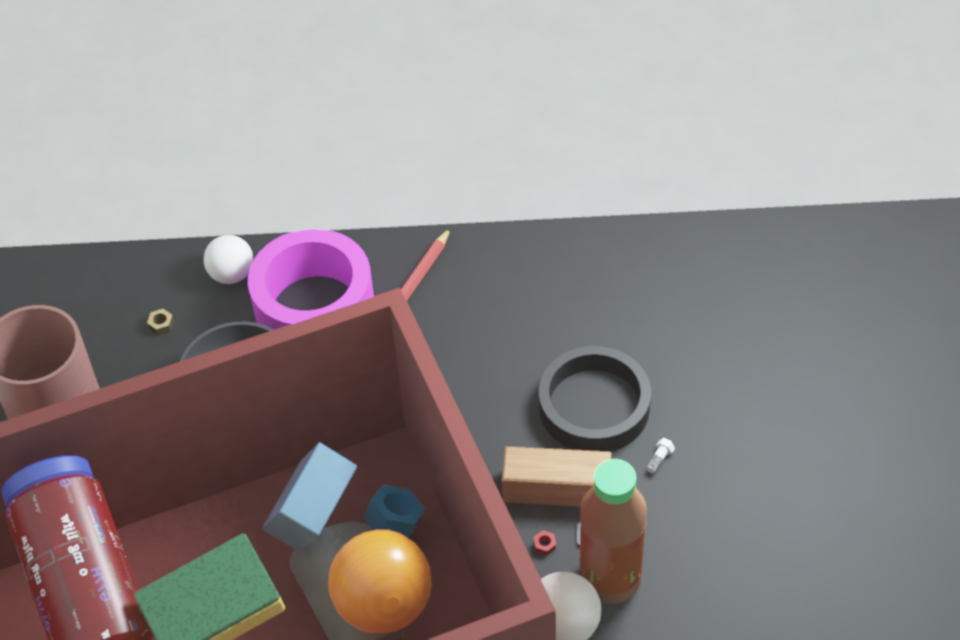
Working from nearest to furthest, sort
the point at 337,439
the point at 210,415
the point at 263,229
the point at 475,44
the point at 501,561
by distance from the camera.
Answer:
the point at 501,561 < the point at 210,415 < the point at 337,439 < the point at 263,229 < the point at 475,44

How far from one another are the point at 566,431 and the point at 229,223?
1277mm

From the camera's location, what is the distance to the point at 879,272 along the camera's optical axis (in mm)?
1601

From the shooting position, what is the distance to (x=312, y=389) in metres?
1.43

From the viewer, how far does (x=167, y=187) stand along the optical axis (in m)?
2.71

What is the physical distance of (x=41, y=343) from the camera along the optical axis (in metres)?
1.52

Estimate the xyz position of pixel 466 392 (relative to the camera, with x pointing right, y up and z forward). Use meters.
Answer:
(-0.011, -0.061, 1.540)

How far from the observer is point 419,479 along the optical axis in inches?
58.50

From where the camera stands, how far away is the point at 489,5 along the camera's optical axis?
9.573 feet

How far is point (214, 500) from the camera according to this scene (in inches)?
58.30

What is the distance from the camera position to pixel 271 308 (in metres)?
1.54

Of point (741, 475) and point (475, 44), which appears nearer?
point (741, 475)

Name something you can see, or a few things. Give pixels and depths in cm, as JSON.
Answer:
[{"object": "nut", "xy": [543, 537], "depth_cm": 144.7}]

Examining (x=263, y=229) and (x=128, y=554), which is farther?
(x=263, y=229)

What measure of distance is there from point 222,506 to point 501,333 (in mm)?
285

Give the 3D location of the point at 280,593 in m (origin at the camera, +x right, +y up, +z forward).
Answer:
(-0.156, -0.214, 1.427)

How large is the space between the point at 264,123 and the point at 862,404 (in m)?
1.47

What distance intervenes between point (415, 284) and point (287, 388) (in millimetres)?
227
